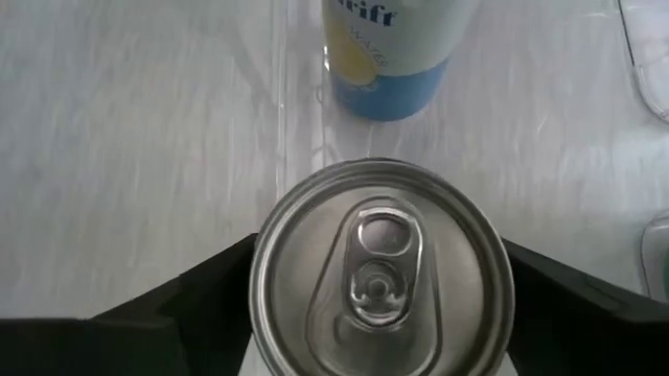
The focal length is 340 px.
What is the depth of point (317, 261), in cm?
7.9
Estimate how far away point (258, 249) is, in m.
0.079
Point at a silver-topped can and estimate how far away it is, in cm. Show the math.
Pixel: (382, 281)
Edges: (252, 267), (509, 267)
Span in the image = 509 - 252 = 257 px
Physical span ≈ 5.8 cm
Distance from the camera = focal length * physical span / span in the image = 340 * 5.8 / 257 = 7.7 cm
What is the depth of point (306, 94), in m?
0.218
